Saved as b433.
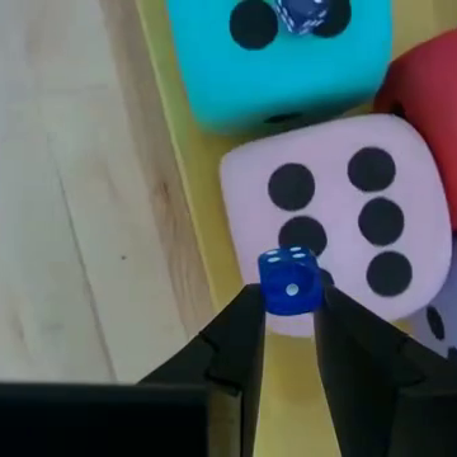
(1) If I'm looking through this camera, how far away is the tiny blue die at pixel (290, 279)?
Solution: approximately 10.0 cm
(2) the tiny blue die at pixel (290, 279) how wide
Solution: approximately 1.4 cm
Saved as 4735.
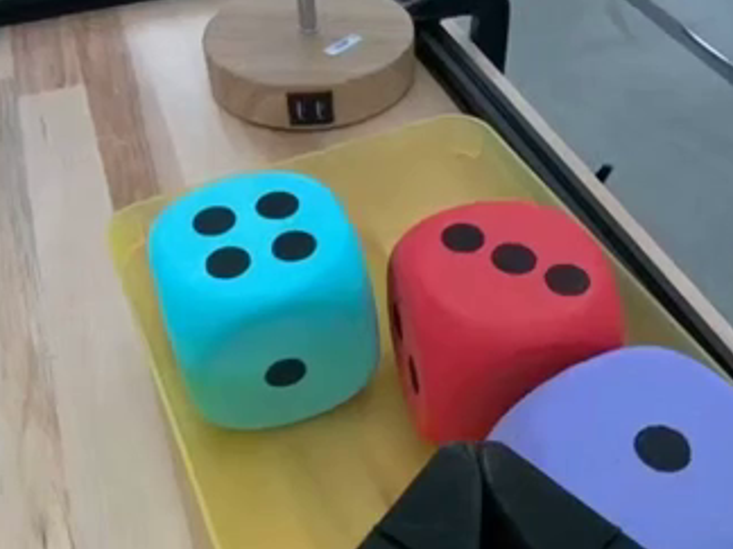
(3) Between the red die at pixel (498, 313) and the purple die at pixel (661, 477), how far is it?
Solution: approximately 7.9 cm
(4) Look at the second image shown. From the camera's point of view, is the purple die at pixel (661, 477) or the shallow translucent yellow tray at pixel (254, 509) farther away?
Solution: the shallow translucent yellow tray
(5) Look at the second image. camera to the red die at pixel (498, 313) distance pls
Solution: approximately 26.2 cm
